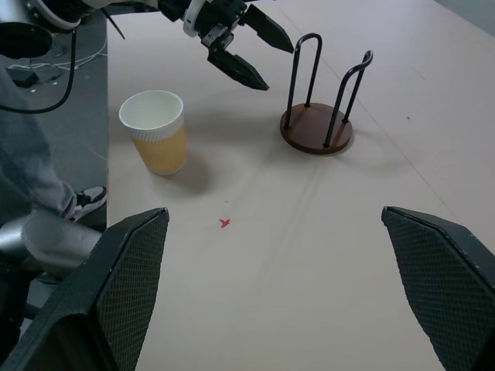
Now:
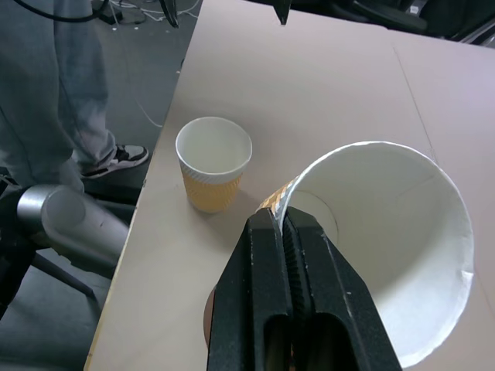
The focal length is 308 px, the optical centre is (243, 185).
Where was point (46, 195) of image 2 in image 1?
[22, 224]
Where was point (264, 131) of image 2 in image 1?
[195, 102]
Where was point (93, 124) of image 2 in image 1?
[45, 178]
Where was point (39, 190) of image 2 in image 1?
[13, 222]
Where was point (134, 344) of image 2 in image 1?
hidden
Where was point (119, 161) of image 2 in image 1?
[83, 206]
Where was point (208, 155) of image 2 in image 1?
[152, 126]
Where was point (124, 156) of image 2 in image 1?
[86, 200]
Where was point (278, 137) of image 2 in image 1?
[208, 103]
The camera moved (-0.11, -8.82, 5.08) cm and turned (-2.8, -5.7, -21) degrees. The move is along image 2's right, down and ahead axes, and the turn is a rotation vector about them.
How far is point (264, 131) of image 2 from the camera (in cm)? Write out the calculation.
Match in image 1: (195, 102)
Lens distortion: small
Corrected for the turn = (195, 102) rotated by (2.8, 5.7, 21) degrees = (261, 80)
Shift in y = 80 - 131 = -51 px
Pixels from centre = 80 - 185 = -105 px
Depth = (focal length * move down - pixels from centre * move ahead) / shift = (308 * (-8.82) - (-105) * 5.08) / (-51) = (-2716.56 - (-533.4)) / (-51) = -2183.16 / (-51) = 42.8 cm
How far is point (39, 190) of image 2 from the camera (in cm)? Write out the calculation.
Match in image 1: (13, 222)
Lens distortion: small
Corrected for the turn = (13, 222) rotated by (2.8, 5.7, 21) degrees = (61, 131)
Shift in y = 131 - 190 = -59 px
Pixels from centre = 131 - 185 = -54 px
Depth = (focal length * move down - pixels from centre * move ahead) / shift = (308 * (-8.82) - (-54) * 5.08) / (-59) = (-2716.56 - (-274.32)) / (-59) = -2442.24 / (-59) = 41.4 cm
